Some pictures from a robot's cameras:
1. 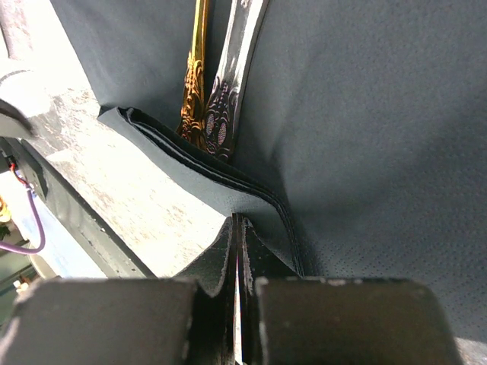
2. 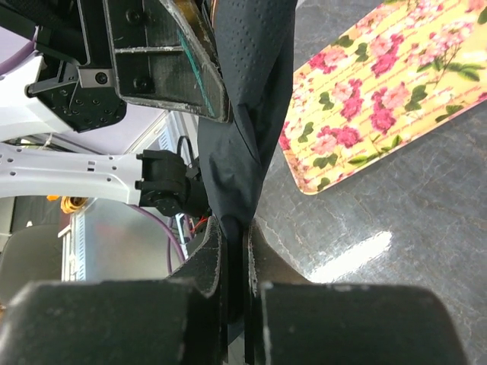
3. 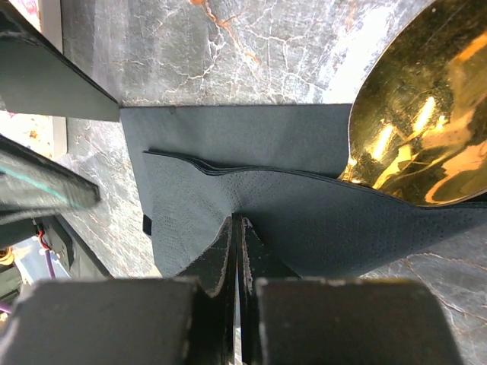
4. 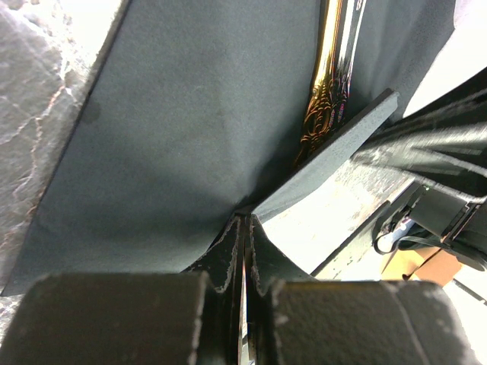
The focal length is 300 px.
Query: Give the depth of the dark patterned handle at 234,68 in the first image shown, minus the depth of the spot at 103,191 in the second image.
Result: -30.1cm.
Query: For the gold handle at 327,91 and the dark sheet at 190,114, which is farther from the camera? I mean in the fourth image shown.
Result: The gold handle.
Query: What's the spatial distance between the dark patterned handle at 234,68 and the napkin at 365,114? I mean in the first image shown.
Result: 4.9cm.
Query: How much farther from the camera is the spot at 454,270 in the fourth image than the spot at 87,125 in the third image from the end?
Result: 40.2cm.
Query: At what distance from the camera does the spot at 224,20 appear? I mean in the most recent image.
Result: 8.6cm.
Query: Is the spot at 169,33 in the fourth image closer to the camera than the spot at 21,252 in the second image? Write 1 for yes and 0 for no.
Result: 1
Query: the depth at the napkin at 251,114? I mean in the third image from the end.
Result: 10.1cm.
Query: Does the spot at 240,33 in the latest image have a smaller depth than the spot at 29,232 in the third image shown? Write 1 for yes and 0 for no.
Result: 1
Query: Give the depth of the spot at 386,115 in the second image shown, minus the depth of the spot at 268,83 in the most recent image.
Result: 27.3cm.
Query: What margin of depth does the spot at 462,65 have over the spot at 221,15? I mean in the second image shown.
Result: 25.4cm.
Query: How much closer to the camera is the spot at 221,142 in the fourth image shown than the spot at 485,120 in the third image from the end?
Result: 20.7cm.
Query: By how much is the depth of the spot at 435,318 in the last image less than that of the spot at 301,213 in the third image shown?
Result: 8.8cm.
